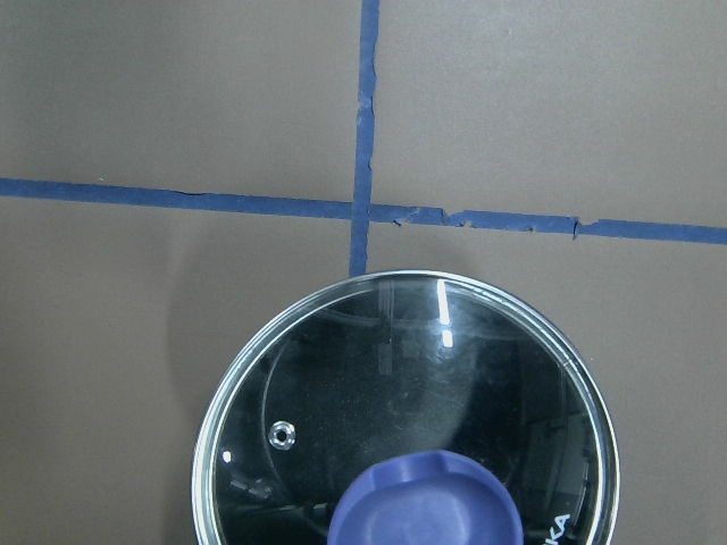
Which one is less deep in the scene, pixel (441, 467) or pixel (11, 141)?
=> pixel (441, 467)
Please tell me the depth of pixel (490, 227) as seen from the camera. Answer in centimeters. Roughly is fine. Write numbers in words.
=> thirty-one centimetres
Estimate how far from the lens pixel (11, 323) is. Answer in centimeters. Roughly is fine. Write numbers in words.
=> twenty-nine centimetres
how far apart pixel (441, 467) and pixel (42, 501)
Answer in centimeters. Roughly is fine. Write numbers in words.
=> twenty-five centimetres
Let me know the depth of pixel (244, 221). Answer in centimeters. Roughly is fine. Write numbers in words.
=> thirty centimetres
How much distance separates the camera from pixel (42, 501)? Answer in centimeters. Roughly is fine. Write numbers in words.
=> thirty centimetres
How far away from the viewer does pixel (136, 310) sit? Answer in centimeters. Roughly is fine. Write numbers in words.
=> thirty centimetres
